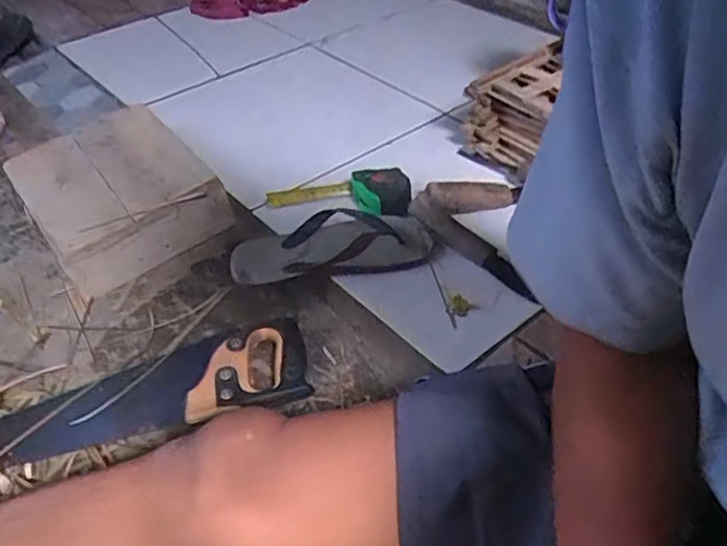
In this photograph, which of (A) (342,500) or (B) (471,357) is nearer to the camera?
(A) (342,500)

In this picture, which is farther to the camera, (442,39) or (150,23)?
(442,39)

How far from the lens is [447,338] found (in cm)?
68.7

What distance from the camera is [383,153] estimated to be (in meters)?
0.948

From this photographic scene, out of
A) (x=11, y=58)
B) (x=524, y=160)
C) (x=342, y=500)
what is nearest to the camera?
(x=342, y=500)

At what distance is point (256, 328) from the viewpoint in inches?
28.97

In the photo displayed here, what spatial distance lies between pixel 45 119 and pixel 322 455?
37.14 inches

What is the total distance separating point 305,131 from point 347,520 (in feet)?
2.931

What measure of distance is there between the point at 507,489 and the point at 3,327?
2.224 ft

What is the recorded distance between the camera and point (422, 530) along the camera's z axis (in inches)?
17.88

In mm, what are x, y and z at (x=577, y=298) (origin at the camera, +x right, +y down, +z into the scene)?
(117, 14, 333)

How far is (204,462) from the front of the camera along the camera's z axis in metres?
0.474

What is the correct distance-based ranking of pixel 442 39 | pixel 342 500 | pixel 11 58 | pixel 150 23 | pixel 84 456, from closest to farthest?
1. pixel 342 500
2. pixel 84 456
3. pixel 11 58
4. pixel 150 23
5. pixel 442 39

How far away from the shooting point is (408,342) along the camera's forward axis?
69.5cm

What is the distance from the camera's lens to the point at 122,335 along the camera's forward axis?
0.766 m

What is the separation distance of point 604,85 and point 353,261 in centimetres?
52.4

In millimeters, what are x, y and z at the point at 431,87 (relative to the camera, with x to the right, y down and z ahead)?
(165, -447, 1463)

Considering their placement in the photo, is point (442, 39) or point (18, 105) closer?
point (18, 105)

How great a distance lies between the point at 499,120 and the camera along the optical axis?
879mm

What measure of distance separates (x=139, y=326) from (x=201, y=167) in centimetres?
27.6

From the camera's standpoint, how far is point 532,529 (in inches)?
16.97

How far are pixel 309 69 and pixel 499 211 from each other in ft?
1.881

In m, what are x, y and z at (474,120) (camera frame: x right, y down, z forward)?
(0.165, -0.227, 0.901)
